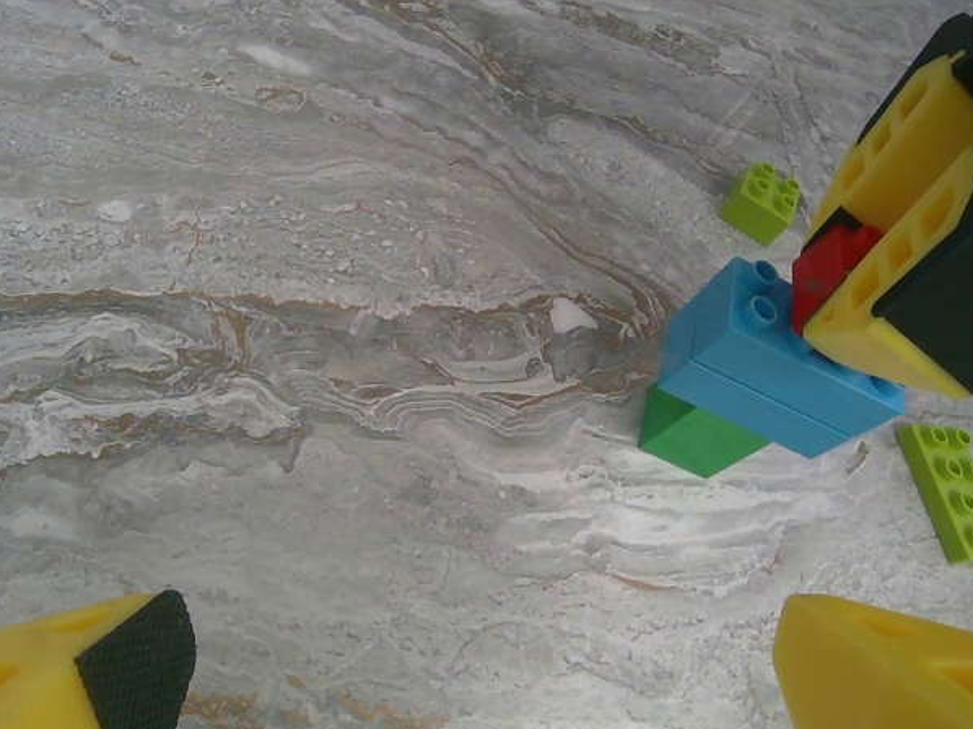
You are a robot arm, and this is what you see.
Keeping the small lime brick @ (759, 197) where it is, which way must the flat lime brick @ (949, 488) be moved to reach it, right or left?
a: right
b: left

b

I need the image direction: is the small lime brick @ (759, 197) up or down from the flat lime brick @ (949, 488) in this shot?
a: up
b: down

a

